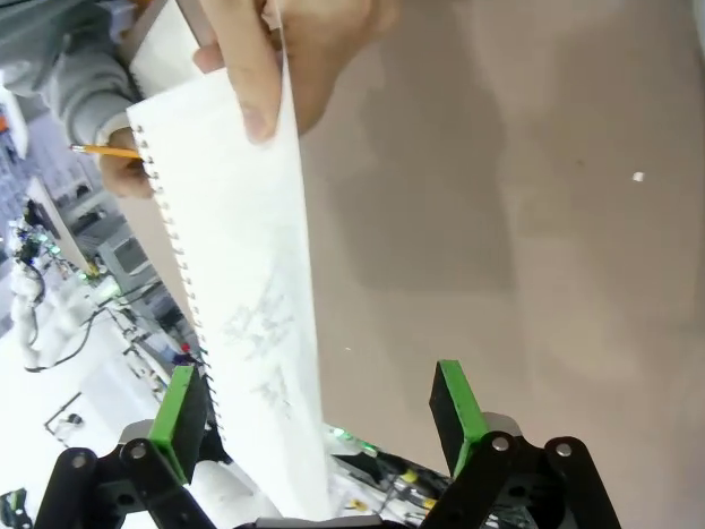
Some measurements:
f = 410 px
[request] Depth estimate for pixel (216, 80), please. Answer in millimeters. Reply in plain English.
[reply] From where the picture was taken, pixel (216, 80) is about 147mm away.
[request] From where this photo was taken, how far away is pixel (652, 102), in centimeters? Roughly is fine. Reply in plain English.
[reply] The z-distance from the camera to pixel (652, 102) is 13cm.
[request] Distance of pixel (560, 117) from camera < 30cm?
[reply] Yes
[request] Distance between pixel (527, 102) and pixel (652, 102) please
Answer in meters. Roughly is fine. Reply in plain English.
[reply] Pixel (652, 102) lies at a distance from pixel (527, 102) of about 0.06m.
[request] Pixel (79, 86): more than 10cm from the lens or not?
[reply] Yes
